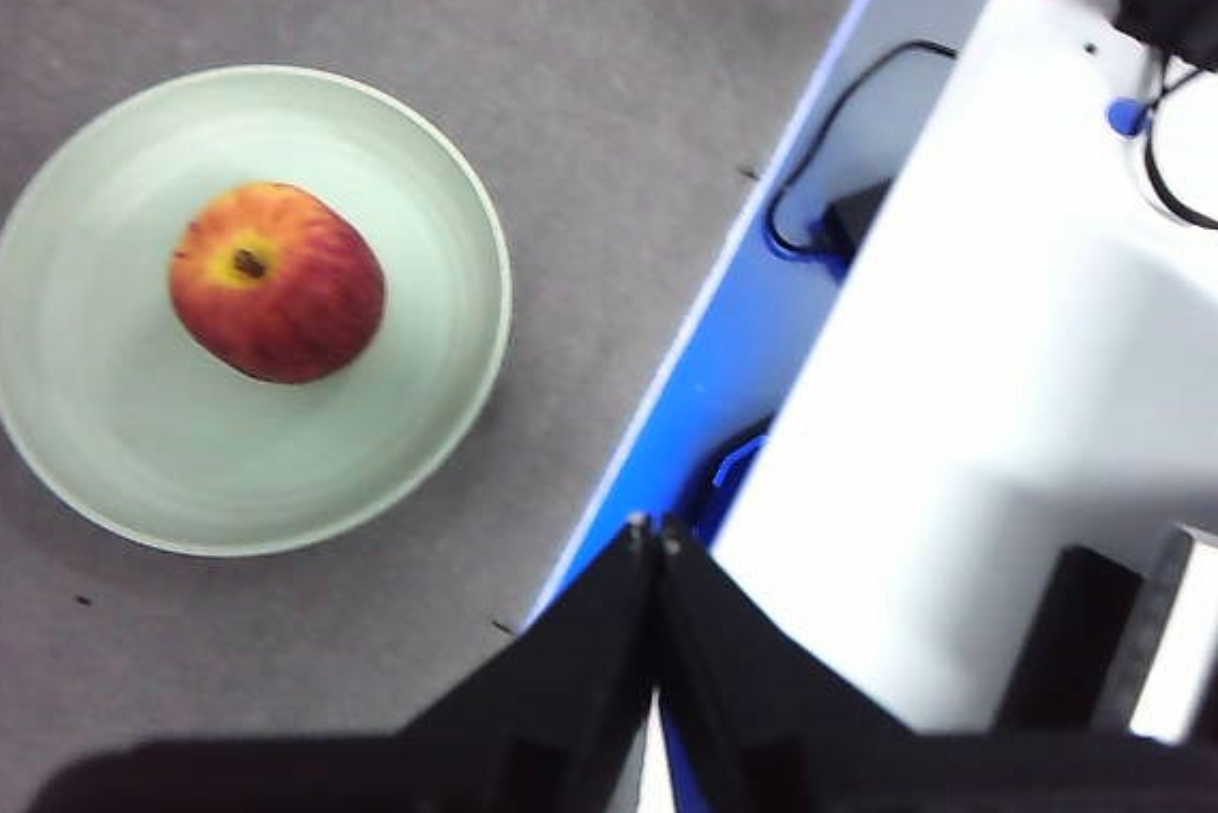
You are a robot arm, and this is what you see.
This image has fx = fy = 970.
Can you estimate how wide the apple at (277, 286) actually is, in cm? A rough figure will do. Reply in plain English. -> The estimated width of the apple at (277, 286) is 8 cm.
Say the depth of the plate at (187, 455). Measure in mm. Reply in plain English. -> In camera coordinates, the plate at (187, 455) has a depth of 378 mm.
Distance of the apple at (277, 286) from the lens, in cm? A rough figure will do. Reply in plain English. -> The apple at (277, 286) has a depth from the camera of 34 cm.
